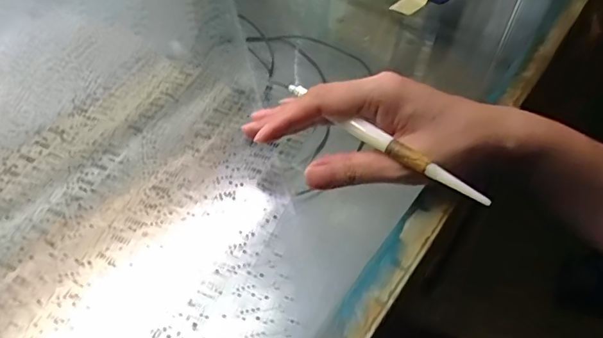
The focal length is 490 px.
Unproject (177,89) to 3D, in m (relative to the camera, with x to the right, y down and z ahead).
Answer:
(-0.089, -0.057, 0.352)

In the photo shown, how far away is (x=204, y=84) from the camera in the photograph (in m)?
0.36

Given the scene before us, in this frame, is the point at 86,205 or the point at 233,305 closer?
the point at 233,305

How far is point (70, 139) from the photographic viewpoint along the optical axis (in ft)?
1.03

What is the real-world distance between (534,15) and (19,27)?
643 mm

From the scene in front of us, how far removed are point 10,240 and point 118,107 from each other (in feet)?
0.38

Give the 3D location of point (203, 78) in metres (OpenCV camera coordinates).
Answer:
(-0.073, -0.067, 0.363)

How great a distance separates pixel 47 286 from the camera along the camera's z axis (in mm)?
244

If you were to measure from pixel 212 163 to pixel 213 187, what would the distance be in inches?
0.83

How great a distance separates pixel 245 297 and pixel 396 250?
3.57 inches

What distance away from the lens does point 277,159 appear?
0.31 metres

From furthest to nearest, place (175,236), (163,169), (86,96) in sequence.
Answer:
(86,96) > (163,169) > (175,236)

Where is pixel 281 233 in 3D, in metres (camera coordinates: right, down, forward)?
(-0.011, 0.037, 0.275)

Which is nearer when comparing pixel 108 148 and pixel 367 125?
pixel 367 125

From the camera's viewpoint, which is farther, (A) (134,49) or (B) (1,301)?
(A) (134,49)

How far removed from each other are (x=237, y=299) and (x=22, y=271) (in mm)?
111

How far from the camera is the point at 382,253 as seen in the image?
0.28 meters

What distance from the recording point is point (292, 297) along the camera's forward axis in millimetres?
250

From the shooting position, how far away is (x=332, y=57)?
0.66m

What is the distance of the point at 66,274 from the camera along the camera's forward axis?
250mm

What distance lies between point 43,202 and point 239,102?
141mm

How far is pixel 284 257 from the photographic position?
26.6 cm

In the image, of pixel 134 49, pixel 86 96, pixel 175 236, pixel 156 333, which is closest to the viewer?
pixel 156 333
